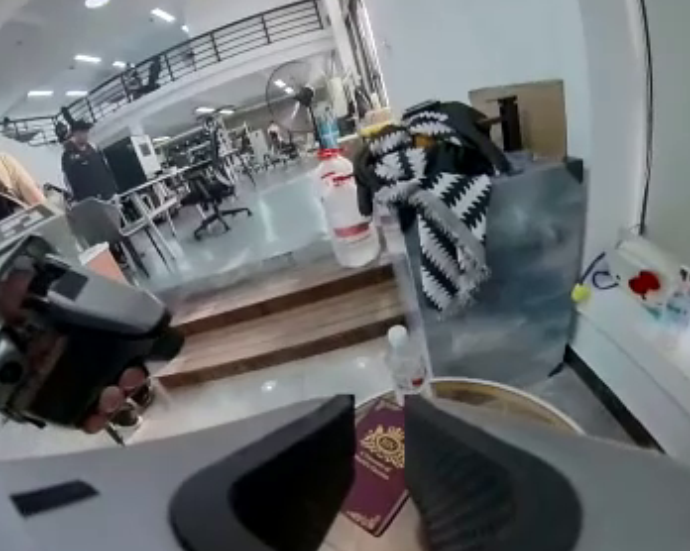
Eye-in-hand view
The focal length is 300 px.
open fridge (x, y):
Not in the image
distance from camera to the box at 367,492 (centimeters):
45.5
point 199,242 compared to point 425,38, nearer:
point 425,38
